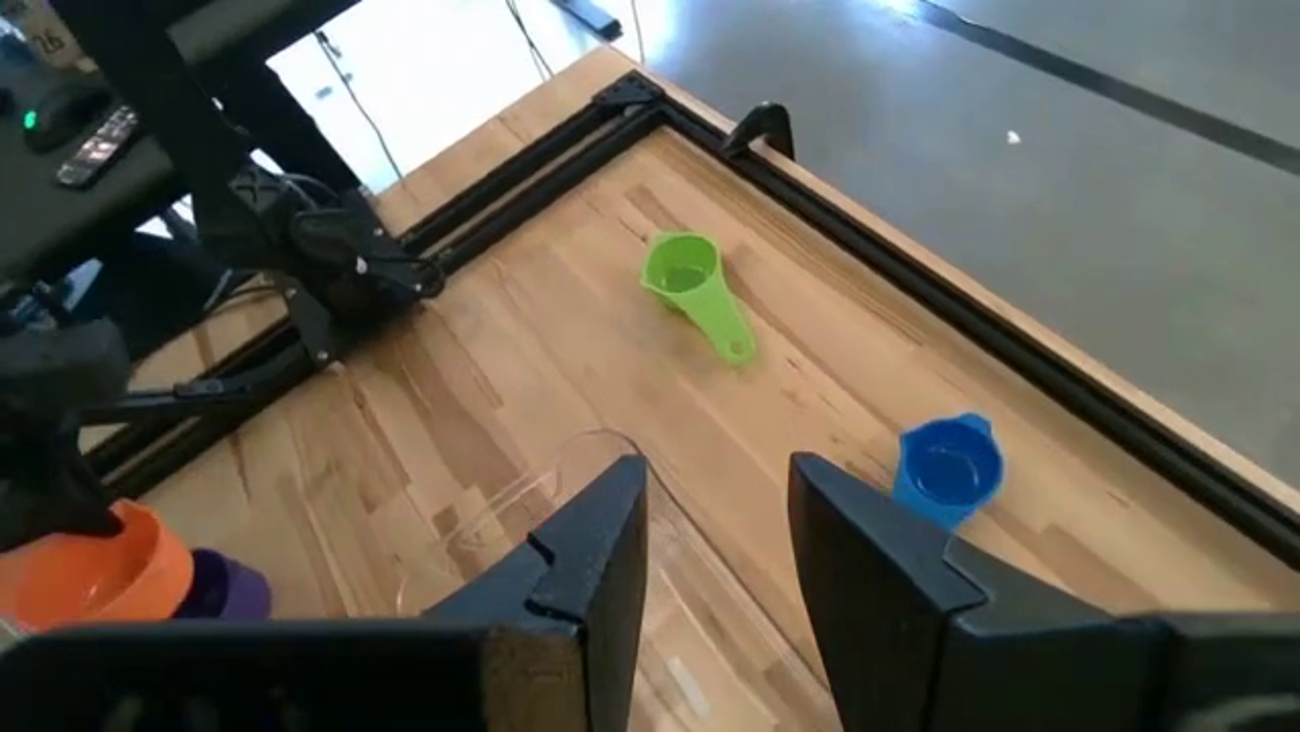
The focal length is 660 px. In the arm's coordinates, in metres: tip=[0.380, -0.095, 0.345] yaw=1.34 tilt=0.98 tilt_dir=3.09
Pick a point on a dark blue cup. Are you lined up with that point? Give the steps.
Dark blue cup: at (949, 458)
Where the gripper would land if it went straight down: (834, 720)
Offset right in the image ≈ 0.097 m
Offset up in the image ≈ 0.148 m
Image right, in the arm's axes = (cos(yaw), sin(yaw)) = (cos(1.34), sin(1.34)) = (0.229, 0.973)
Image up, in the arm's axes = (-sin(yaw), cos(yaw)) = (-0.973, 0.229)
Move = offset right × image right + offset up × image up = 0.097 × (0.229, 0.973) + 0.148 × (-0.973, 0.229) = (-0.122, 0.128) m
Target = tip + move = (0.380, -0.095) + (-0.122, 0.128) = (0.258, 0.033) m
Length of the move = √((-0.122)² + 0.128²) = 0.177 m
Lined up (within 0.02 m)? 0.177 ≥ 0.02, so no
